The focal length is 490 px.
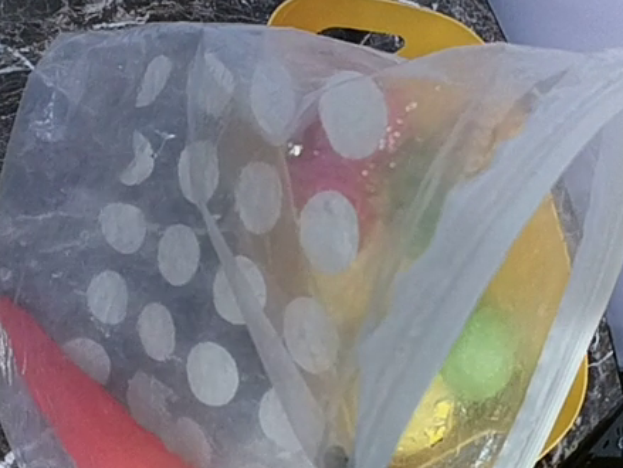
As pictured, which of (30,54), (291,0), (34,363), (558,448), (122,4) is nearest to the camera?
(34,363)

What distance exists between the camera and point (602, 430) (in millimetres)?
486

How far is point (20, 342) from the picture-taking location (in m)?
0.231

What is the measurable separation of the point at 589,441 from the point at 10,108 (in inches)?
25.53

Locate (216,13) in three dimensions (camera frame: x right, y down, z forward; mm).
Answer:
(-80, -180, 367)

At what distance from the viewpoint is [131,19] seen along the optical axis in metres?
0.329

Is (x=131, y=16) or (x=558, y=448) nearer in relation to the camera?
(x=131, y=16)

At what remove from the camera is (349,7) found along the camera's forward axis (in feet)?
0.942

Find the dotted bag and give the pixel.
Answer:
(224, 219)

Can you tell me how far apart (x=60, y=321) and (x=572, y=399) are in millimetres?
329

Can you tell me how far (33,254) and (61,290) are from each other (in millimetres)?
29

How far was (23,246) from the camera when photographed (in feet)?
0.814

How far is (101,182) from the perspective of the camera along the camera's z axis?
0.252 m

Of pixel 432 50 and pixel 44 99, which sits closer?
pixel 44 99

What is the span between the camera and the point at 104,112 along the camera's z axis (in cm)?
25.9

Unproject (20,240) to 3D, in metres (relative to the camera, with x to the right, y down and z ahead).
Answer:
(-0.169, 0.006, 0.249)

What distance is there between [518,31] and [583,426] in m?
0.548

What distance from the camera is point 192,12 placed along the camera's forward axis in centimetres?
35.7
